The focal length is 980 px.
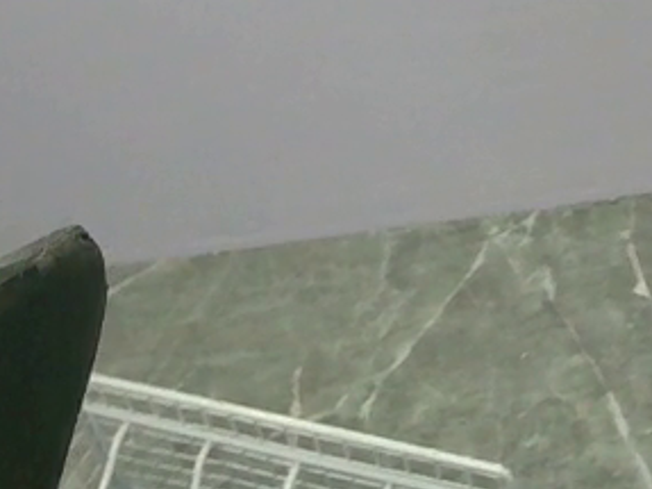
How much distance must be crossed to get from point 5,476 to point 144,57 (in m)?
0.53

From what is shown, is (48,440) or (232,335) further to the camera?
(232,335)

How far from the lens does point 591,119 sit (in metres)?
0.65

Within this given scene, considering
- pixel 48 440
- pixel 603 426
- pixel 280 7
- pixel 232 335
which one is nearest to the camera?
pixel 48 440

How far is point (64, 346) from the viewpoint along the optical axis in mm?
138

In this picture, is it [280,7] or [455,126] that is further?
[455,126]

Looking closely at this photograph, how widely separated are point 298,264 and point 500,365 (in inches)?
6.62

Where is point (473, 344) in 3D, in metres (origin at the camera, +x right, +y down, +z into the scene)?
(0.092, 0.060, 0.609)

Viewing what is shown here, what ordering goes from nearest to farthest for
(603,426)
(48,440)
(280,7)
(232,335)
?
(48,440), (603,426), (280,7), (232,335)

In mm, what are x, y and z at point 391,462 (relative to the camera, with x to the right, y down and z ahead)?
(27, 84, 394)

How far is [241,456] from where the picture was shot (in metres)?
0.42

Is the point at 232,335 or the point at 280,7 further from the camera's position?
the point at 232,335

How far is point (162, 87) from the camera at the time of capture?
2.098ft

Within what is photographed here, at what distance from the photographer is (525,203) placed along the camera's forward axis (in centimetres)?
69.3

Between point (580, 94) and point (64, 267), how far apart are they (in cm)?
54.9

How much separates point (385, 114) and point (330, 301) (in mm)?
128

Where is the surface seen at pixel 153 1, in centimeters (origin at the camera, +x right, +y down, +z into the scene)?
(-10.4, -14.9, 60.0)

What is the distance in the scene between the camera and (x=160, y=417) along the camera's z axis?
18.09 inches

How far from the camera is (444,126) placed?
65.3 cm

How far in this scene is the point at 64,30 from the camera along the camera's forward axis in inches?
24.17

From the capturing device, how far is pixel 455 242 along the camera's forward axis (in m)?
0.68

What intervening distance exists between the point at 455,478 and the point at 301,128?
325 mm

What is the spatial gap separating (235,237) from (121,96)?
13.4 cm
